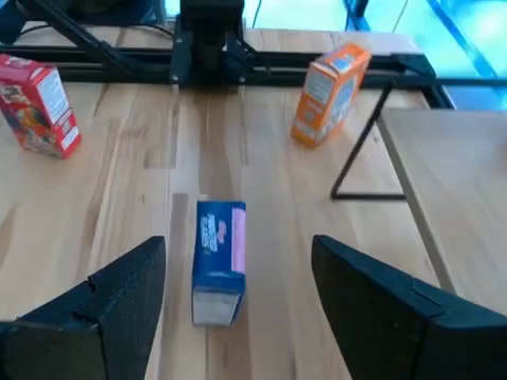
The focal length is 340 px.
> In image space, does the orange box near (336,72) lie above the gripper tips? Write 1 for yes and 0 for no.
1.
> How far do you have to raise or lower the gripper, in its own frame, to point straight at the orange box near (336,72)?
Up 4.5 cm.
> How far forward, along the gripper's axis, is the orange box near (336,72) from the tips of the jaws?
32.8 cm.
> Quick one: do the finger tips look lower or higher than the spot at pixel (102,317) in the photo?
Higher.
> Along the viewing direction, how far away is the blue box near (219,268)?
25.0 cm.
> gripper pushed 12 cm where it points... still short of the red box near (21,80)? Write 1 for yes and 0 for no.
1
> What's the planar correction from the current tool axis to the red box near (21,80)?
Left 22.0 cm, up 3.7 cm.
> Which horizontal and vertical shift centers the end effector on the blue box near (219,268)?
Left 0.4 cm, down 8.5 cm.
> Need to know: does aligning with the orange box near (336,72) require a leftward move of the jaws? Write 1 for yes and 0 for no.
0
